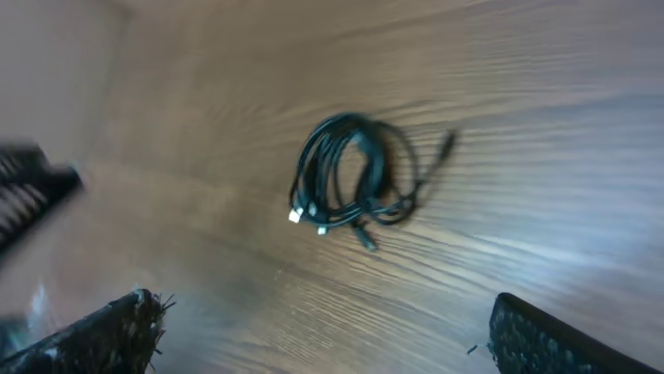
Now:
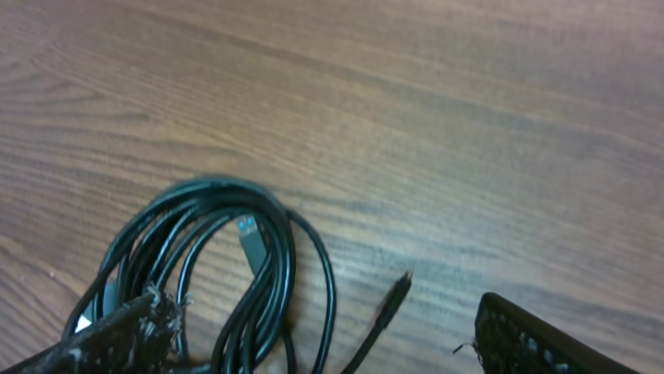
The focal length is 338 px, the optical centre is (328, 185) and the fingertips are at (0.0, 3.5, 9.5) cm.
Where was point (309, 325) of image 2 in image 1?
[403, 177]
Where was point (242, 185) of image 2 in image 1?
[347, 115]
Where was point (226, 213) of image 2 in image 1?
[345, 134]
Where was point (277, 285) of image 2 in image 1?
[377, 159]
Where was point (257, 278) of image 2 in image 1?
[366, 159]
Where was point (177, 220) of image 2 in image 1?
[322, 144]
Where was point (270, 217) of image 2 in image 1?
[366, 128]
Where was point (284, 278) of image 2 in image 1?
[380, 155]
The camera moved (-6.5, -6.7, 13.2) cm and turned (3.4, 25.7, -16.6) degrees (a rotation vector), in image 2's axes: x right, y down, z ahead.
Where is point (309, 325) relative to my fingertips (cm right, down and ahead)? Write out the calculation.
Match in image 1: (403, 177)
Lens distortion: small
With the camera's turn undone = (403, 177) rotated by (-3.4, -25.7, 16.6) degrees = (247, 197)
Shift in y = 197 - 325 = -128 px
Pixels from centre = 197 - 185 = 12 px
Depth = (focal length * move down - pixels from centre * move ahead) / shift = (338 * (-6.7) - 12 * 13.2) / (-128) = (-2264.6 - 158.4) / (-128) = -2423 / (-128) = 18.9 cm
Right of the camera = (x - centre x) * depth / focal length = (309 - 328) * 18.9 / 338 = -1.1 cm
Down from the camera = (y - centre y) * depth / focal length = (325 - 185) * 18.9 / 338 = 7.8 cm
Offset = (right, down, depth) - fingertips = (-1.1, 7.8, 18.9) - (0.0, 3.5, 9.5) = (-1.1, 4.3, 9.4) cm
Between the fingers? no
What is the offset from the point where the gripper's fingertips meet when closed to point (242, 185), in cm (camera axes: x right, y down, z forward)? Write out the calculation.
Match in image 1: (347, 115)
Lens distortion: small
With the camera's turn undone = (347, 115) rotated by (-3.4, -25.7, 16.6) degrees = (209, 118)
Shift in y = 118 - 185 = -67 px
Pixels from centre = 118 - 185 = -67 px
Depth = (focal length * move down - pixels from centre * move ahead) / shift = (338 * (-6.7) - (-67) * 13.2) / (-67) = (-2264.6 - (-884.4)) / (-67) = -1380.2 / (-67) = 20.6 cm
Right of the camera = (x - centre x) * depth / focal length = (242 - 328) * 20.6 / 338 = -5.2 cm
Down from the camera = (y - centre y) * depth / focal length = (185 - 185) * 20.6 / 338 = 0.0 cm
Offset = (right, down, depth) - fingertips = (-5.2, 0.0, 20.6) - (0.0, 3.5, 9.5) = (-5.2, -3.5, 11.1) cm
Between the fingers? no
